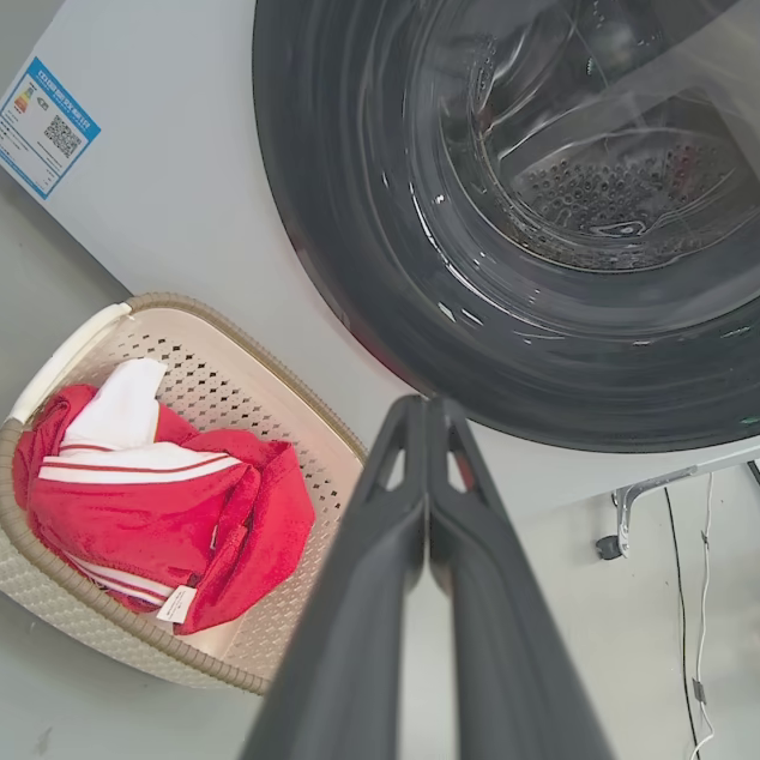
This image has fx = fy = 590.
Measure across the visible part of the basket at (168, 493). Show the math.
Physical span ≈ 21.1 cm
Endpoints: (86, 644), (252, 343)
Apparent span = √((252 - 86)² + (644 - 343)²) = 344 px
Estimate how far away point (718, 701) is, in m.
1.397
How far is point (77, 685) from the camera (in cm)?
37.9
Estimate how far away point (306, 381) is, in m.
0.514
